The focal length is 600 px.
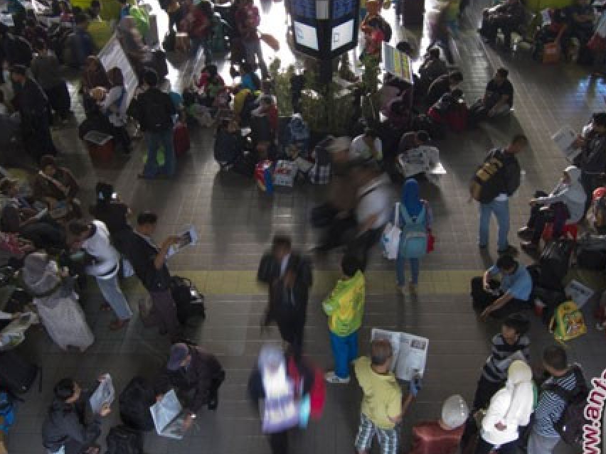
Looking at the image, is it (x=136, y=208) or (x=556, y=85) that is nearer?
(x=136, y=208)

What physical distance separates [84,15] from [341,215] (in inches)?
324

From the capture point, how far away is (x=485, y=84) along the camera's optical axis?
1186 cm

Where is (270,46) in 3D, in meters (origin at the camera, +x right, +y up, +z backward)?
(-0.69, 3.88, -12.89)

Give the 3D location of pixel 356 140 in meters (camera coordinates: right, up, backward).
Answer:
(0.74, 1.19, -8.23)

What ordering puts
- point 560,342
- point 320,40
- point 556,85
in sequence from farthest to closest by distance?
point 556,85 → point 320,40 → point 560,342

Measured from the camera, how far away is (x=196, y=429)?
5.78 meters

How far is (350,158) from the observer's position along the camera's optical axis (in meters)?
7.18

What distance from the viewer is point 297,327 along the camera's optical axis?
18.3ft

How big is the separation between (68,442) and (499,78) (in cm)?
833

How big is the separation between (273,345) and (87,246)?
217cm

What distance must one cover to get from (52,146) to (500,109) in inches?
298

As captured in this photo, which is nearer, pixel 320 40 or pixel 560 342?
pixel 560 342

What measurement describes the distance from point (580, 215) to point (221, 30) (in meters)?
8.88

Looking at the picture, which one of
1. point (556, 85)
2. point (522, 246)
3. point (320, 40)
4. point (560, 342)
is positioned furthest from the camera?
point (556, 85)

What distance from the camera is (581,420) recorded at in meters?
4.44

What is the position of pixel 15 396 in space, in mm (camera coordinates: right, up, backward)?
(-2850, -1677, -6074)

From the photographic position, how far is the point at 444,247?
7796 mm

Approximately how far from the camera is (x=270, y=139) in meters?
9.29

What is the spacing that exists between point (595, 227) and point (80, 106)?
9.28 meters

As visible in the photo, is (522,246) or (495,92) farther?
(495,92)

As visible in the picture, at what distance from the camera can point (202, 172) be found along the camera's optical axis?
9542 mm

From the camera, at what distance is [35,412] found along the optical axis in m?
6.09
